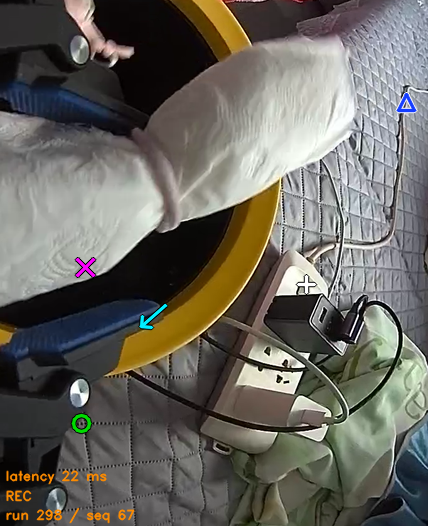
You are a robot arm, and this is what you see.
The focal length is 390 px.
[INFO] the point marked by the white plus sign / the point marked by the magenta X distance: 32 cm
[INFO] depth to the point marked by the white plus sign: 38 cm
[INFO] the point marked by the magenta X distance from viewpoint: 9 cm
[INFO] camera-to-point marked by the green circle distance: 25 cm
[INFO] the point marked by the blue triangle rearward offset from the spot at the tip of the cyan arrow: 57 cm
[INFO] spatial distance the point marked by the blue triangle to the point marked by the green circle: 79 cm
